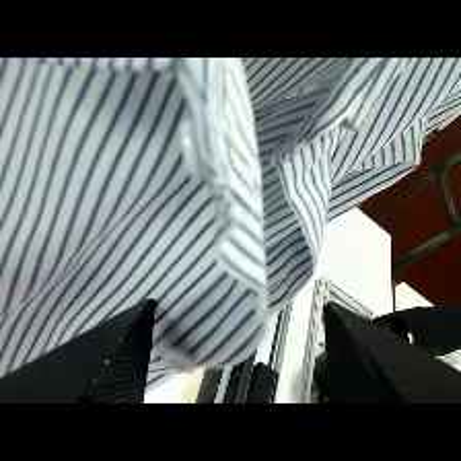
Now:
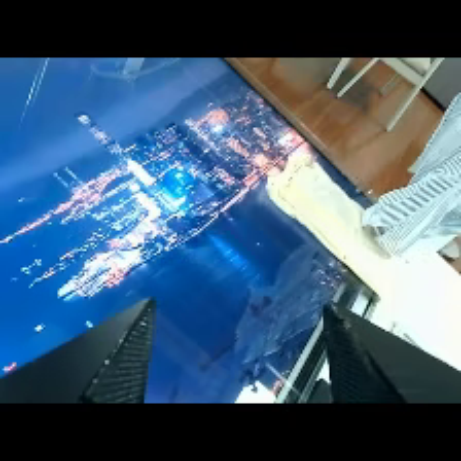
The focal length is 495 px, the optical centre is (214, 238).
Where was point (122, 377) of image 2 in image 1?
on the gripper
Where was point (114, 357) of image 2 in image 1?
on the gripper
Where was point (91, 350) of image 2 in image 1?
on the gripper
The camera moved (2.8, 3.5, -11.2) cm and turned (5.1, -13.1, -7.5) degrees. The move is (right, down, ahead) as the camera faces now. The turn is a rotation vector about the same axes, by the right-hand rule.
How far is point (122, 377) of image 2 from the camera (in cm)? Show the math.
Same point in image 1: it moves with the camera, so can't triangulate
Estimated depth ≈ 13.0 cm
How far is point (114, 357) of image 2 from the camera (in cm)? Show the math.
Same point in image 1: it moves with the camera, so can't triangulate
Estimated depth ≈ 12.0 cm
